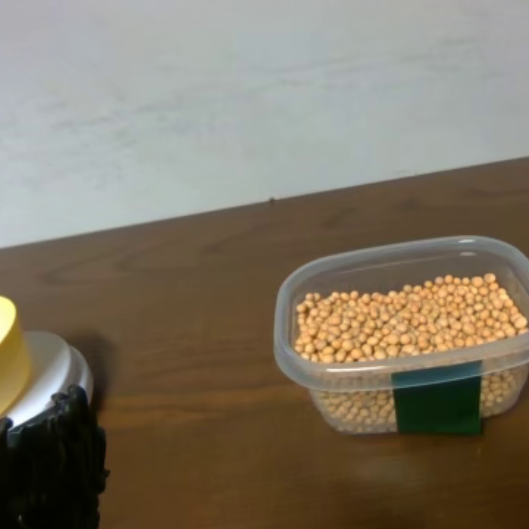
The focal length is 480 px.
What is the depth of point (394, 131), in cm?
58.5
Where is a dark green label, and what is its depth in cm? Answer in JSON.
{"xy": [435, 406], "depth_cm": 26.1}
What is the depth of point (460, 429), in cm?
27.6
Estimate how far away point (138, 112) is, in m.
0.56
